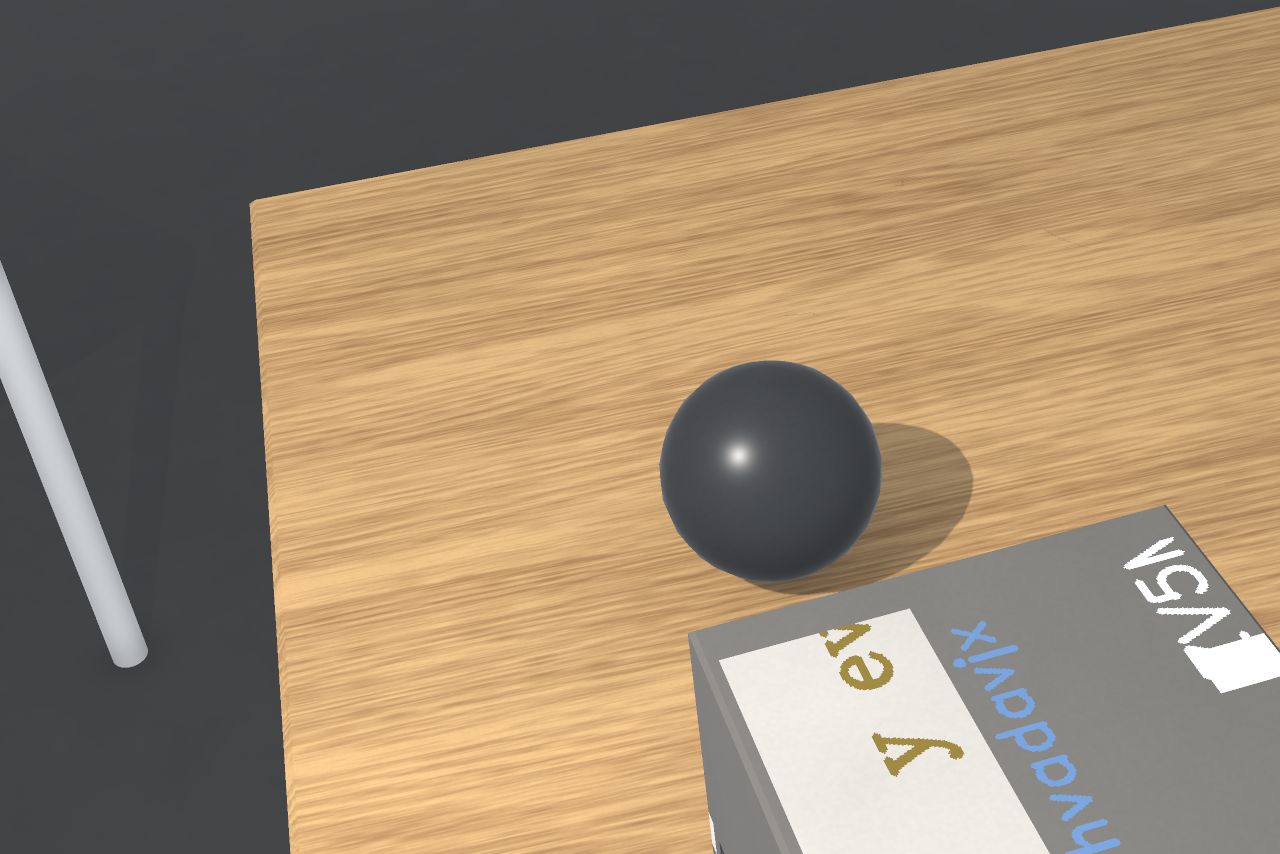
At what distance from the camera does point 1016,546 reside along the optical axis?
25.3 centimetres

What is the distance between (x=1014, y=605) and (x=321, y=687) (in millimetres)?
156

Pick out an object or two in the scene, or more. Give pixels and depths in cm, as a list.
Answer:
- ball (770, 471): 33.3 cm

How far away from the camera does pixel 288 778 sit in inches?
13.21

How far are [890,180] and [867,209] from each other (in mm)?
15

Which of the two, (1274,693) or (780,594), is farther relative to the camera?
(780,594)

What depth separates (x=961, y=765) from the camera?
8.83 inches

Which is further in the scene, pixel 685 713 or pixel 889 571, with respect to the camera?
pixel 889 571

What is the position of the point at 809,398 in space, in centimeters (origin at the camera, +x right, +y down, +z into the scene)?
(3.1, -0.5, 33.9)

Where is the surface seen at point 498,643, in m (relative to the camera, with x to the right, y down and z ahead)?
(-0.027, 0.042, 0.355)

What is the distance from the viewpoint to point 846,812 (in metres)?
0.22

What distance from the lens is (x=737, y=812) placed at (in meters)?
0.24

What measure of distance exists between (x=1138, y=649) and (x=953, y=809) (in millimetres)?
36

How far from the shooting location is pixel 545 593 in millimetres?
365

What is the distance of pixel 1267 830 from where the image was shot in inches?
8.36

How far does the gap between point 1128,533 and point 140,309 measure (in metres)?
1.71

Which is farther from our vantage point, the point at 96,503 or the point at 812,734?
the point at 96,503

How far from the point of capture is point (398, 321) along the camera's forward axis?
44.4 cm
